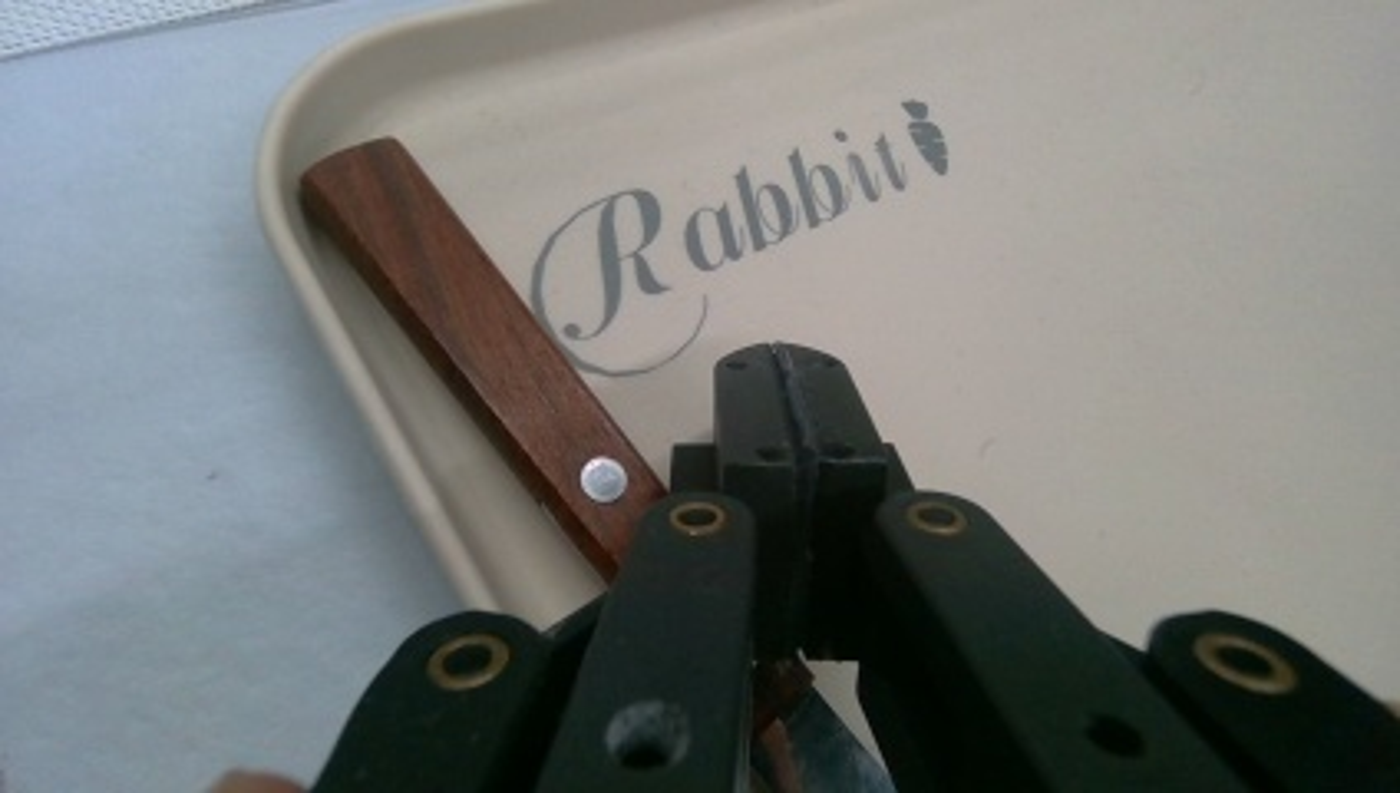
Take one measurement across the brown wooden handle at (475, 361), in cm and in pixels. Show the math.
True span ≈ 1.5 cm
Opposite edges: (446, 386), (531, 317)
Span in the image = √((531 − 446)² + (386 − 317)²) = 109 px
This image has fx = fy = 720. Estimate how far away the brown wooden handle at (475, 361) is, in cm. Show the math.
Distance from the camera = focal length × true span ÷ span in the image = 720 × 1.5 ÷ 109 = 9.9 cm
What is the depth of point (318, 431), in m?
0.100
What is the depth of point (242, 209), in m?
0.110
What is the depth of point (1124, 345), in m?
0.146
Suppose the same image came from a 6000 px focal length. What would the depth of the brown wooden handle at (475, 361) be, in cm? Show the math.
Distance from the camera = focal length × true span ÷ span in the image = 6000 × 1.5 ÷ 109 = 82.6 cm
